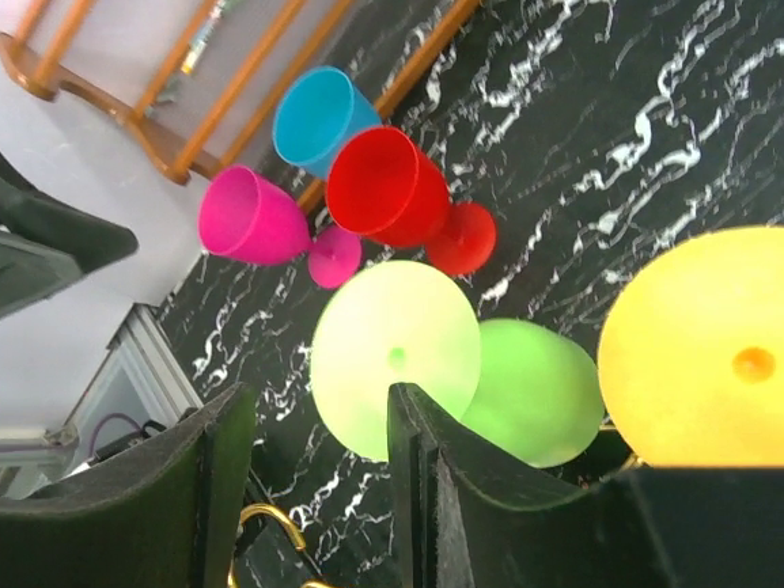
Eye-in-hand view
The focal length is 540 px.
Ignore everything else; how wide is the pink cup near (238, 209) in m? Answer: Looks like 0.103 m.
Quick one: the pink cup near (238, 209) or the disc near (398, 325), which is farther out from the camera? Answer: The pink cup, by depth.
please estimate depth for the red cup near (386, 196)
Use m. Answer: It's about 0.454 m away.
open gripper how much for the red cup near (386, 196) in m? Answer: 0.096 m or so.
